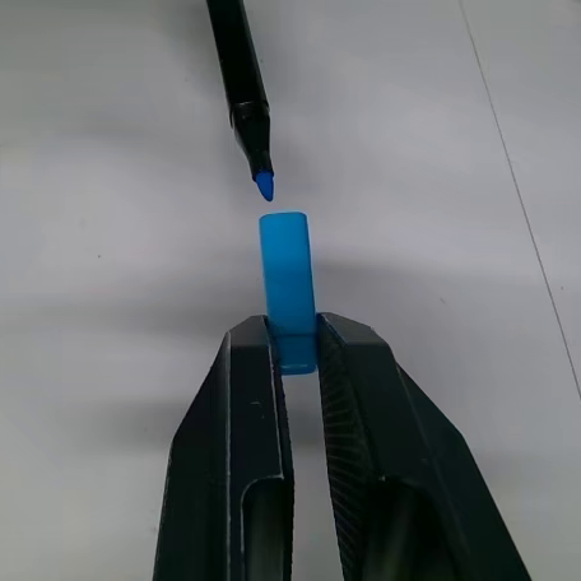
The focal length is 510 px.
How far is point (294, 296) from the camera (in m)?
0.10
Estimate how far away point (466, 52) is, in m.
0.32
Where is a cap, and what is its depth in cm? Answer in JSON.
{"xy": [287, 289], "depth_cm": 9.9}
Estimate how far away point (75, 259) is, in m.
0.18
